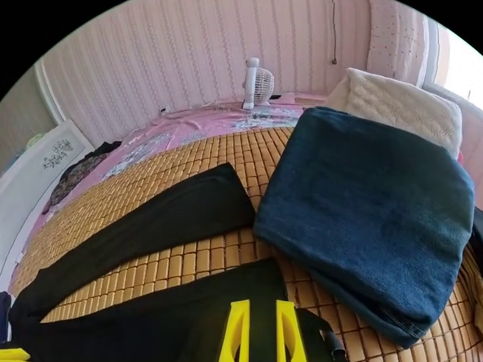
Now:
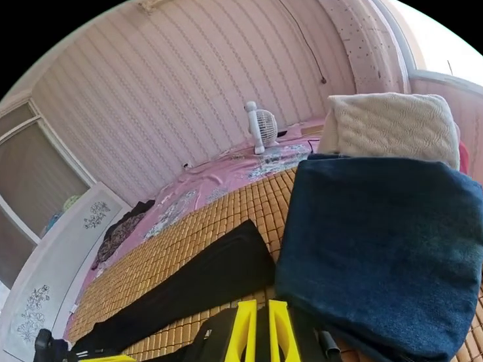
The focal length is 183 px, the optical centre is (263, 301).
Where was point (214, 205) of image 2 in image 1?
[188, 147]
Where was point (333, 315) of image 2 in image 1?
[321, 260]
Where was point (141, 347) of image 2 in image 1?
[86, 293]
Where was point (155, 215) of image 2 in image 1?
[119, 155]
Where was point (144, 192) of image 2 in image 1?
[111, 132]
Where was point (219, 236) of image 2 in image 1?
[191, 175]
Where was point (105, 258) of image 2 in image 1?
[58, 200]
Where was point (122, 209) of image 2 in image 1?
[85, 149]
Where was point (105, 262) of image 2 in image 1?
[57, 205]
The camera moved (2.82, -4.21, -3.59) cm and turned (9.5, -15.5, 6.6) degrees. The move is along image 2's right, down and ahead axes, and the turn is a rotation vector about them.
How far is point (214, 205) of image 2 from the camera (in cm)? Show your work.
In image 1: (188, 147)
Lens distortion: too large to triangulate
Estimated depth ≈ 65.2 cm
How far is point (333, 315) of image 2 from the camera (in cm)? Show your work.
In image 1: (321, 260)
Lens distortion: small
Without the rotation = (321, 260) rotated by (-9.5, 15.5, -6.6) degrees = (375, 278)
Disparity in x = 375 − 333 = 42 px
Pixels from centre = 375 − 263 = 112 px
Depth = (focal length × move right − pixels from centre × move ahead) ÷ disparity = (183 × 2.82 − 112 × (-3.59)) ÷ 42 = (516.06 − (-402.08)) ÷ 42 = 918.14 ÷ 42 = 21.9 cm
